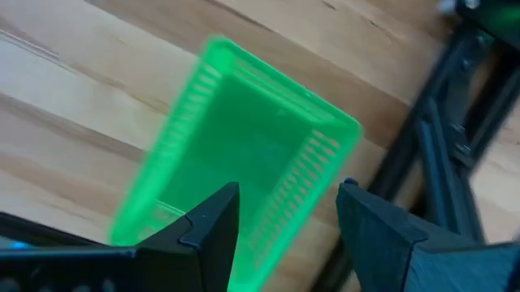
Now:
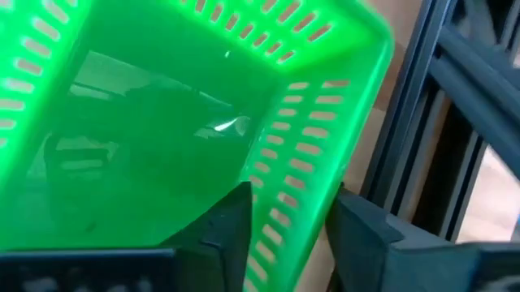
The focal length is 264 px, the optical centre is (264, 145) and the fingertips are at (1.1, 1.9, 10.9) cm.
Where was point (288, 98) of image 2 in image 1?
[313, 141]
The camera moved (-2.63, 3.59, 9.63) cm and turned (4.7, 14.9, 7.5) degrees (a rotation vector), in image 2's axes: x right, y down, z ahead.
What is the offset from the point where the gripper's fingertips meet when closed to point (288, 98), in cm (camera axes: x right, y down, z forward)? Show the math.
Same point in image 1: (313, 141)
Lens distortion: small
Without the rotation = (313, 141) rotated by (-4.7, -14.9, -7.5) degrees = (244, 161)
Shift in y = 161 - 98 = 63 px
Pixels from centre = 161 - 145 = 16 px
Depth = (focal length × move down - pixels from centre × move ahead) / shift = (264 × 3.59 - 16 × 9.63) / 63 = (947.76 - 154.08) / 63 = 793.68 / 63 = 12.6 cm
Right of the camera = (x - centre x) × depth / focal length = (288 - 264) × 12.6 / 264 = 1.1 cm
Down from the camera = (y - centre y) × depth / focal length = (98 - 145) × 12.6 / 264 = -2.2 cm
From the fingertips = (right, down, depth) - fingertips = (1.1, -2.2, 12.6) - (1.1, 1.9, 10.9) = (0.0, -4.1, 1.7) cm
Would the fingertips close on that exact spot? no
